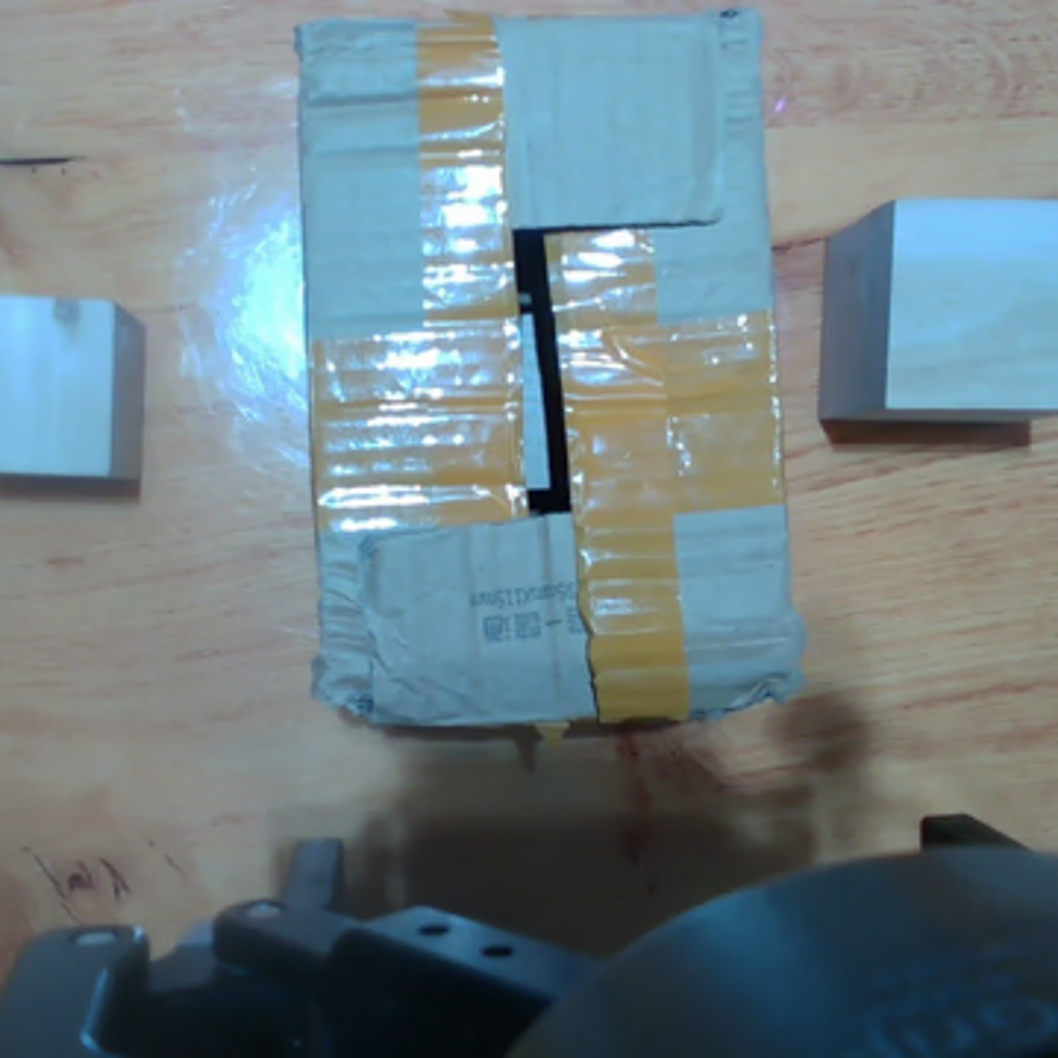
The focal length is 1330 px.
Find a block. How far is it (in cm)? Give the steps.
Location: (965, 277)
Opposite edges: (966, 201), (966, 421)
Span in pixels = 421 - 201 = 220 px
Actual span: about 6.0 cm
Depth = focal length * actual span / span in pixels = 1330 * 6.0 / 220 = 36.3 cm
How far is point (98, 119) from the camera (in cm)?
42.2
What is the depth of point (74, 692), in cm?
42.6
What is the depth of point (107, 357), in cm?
37.6
